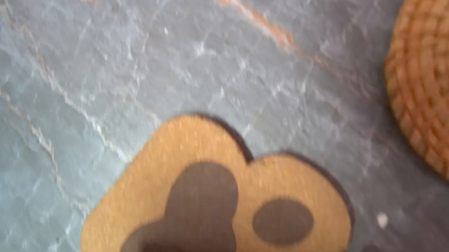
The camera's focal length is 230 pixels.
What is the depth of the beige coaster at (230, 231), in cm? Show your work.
Real size ≈ 12.6 cm
Edges: (81, 235), (350, 232)
Size in pixels = √((350 − 81)² + (235 − 232)²) = 269 px
Depth = focal length × real size / size in pixels = 230 × 12.6 / 269 = 10.8 cm
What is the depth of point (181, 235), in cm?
10.5
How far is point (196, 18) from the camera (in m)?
0.107
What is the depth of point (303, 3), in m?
0.101
